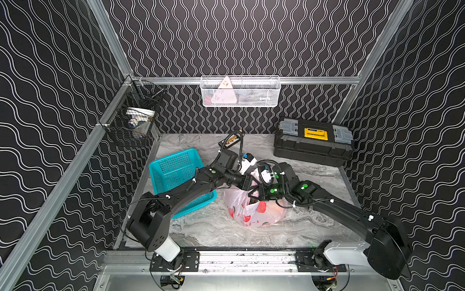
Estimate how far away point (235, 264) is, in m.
0.763
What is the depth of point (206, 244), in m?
0.805
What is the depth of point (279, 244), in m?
0.807
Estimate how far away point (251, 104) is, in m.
0.928
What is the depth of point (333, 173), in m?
1.040
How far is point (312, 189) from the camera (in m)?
0.585
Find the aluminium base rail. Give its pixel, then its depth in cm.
(225, 262), 76.9 cm
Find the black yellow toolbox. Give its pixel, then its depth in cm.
(336, 141), 95.5 cm
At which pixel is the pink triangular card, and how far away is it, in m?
(219, 96), 0.889 m
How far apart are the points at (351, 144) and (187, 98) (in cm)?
94.0
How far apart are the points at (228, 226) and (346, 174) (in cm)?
77.5
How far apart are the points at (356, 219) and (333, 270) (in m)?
0.416
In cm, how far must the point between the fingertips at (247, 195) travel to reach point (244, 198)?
3.4
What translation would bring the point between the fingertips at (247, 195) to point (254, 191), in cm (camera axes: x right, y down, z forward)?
2.4, -2.0, -2.2
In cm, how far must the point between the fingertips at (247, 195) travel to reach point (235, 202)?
7.3
